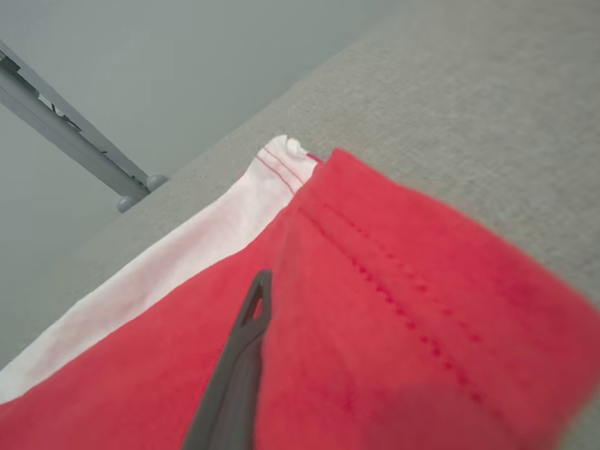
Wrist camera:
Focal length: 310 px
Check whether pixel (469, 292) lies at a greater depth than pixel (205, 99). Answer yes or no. no
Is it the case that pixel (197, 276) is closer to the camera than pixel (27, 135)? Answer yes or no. yes
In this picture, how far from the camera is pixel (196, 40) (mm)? 453 mm
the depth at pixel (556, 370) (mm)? 73 mm
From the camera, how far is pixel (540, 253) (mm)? 96 mm
